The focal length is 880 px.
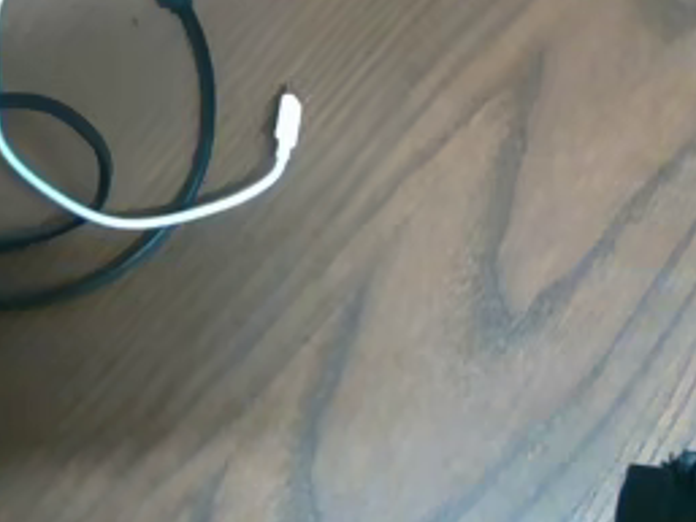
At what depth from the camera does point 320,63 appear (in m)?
0.329

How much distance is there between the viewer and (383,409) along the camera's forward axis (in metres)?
0.297

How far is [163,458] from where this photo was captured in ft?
0.944

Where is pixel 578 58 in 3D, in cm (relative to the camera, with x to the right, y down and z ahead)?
(8.4, -7.6, 33.6)

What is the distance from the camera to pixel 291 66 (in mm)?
328

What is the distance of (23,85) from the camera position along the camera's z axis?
319 mm

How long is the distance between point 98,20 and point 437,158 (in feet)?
0.461

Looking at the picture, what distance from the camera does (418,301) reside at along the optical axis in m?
0.307

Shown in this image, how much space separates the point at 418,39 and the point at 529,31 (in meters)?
0.042

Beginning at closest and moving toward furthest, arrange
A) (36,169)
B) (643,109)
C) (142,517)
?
(142,517)
(36,169)
(643,109)

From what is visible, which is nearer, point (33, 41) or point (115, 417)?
point (115, 417)

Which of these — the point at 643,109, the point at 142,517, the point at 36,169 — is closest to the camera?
the point at 142,517

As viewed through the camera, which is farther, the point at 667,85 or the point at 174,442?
the point at 667,85

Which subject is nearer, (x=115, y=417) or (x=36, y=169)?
(x=115, y=417)

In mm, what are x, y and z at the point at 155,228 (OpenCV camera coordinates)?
(-69, -12, 307)

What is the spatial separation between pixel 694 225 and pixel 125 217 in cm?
19.8

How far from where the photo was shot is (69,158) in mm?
313

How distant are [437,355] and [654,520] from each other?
20.8cm

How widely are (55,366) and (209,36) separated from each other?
13.6cm

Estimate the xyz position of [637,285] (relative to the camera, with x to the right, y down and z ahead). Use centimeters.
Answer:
(9.6, 0.7, 31.4)

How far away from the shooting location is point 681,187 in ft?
1.064

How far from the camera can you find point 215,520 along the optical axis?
28.4 centimetres
